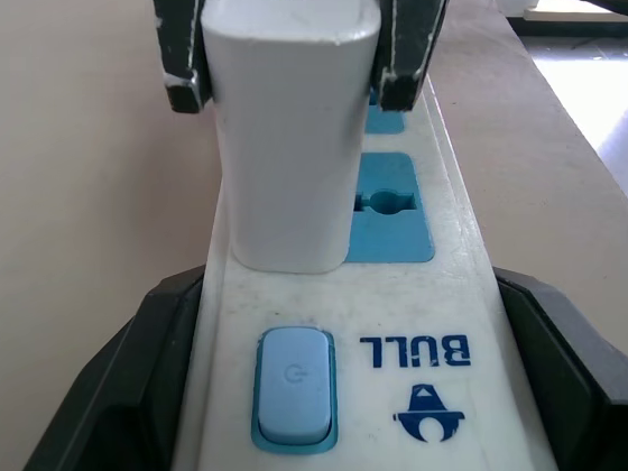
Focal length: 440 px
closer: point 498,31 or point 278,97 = point 278,97
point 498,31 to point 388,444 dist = 241 mm
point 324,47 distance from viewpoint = 61 mm
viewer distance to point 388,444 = 70 mm
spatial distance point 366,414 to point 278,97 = 53 mm
